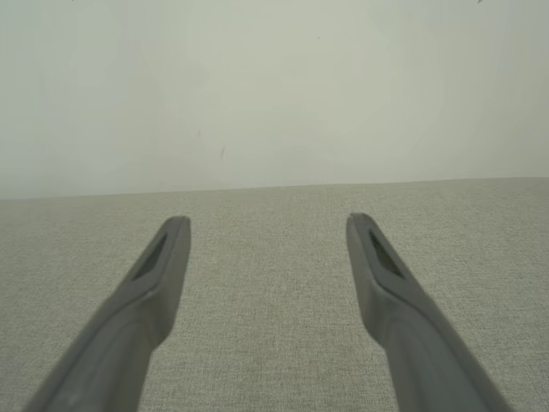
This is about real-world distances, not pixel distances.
pixel (219, 101) → pixel (274, 327) length = 0.433 metres.
pixel (228, 117) → pixel (128, 152) length = 0.180 metres.
pixel (43, 4) → pixel (515, 9) length = 0.669 metres.
